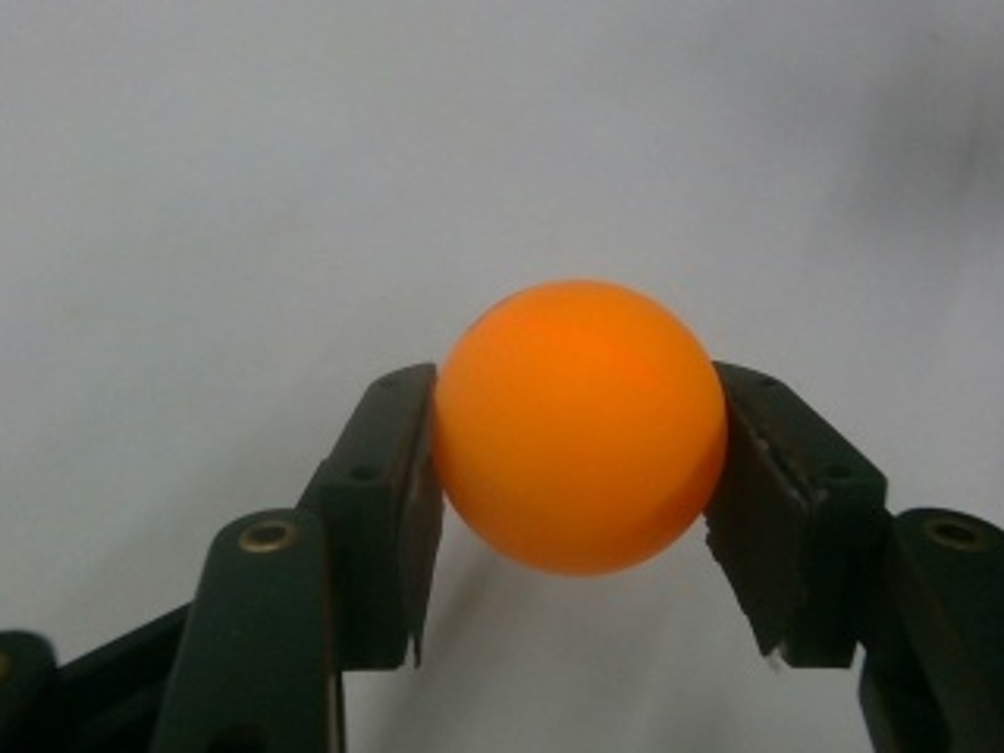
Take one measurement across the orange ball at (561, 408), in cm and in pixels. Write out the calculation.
Physical size ~ 3.2 cm
Opposite edges: (476, 323), (682, 530)
Apparent size = sqrt((682 - 476)**2 + (530 - 323)**2) = 292 px
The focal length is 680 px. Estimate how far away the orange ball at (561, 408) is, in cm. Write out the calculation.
Distance from the camera = focal length * physical size / apparent size = 680 * 3.2 / 292 = 7.5 cm
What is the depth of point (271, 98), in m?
0.204
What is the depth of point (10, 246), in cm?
16.3
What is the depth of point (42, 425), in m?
0.142
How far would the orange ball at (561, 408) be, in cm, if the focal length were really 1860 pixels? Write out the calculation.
Distance from the camera = focal length * physical size / apparent size = 1860 * 3.2 / 292 = 20.4 cm
